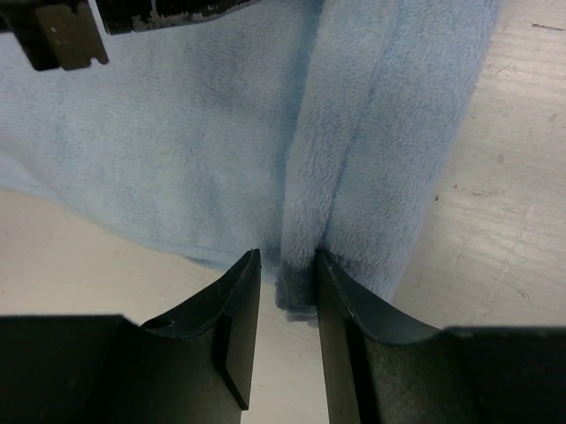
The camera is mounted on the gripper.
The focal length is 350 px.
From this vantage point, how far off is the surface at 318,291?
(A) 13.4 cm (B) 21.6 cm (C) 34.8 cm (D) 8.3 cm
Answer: A
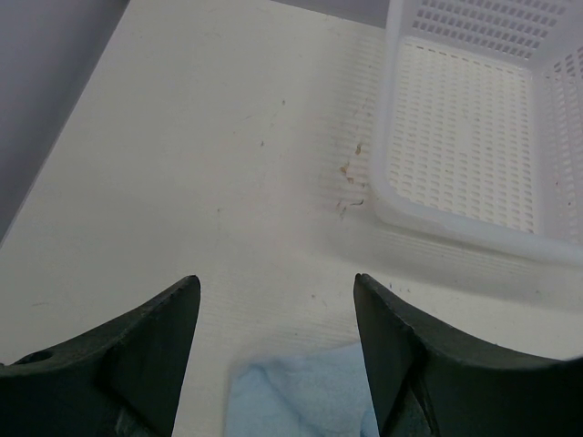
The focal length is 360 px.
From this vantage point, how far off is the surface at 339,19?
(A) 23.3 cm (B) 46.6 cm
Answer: B
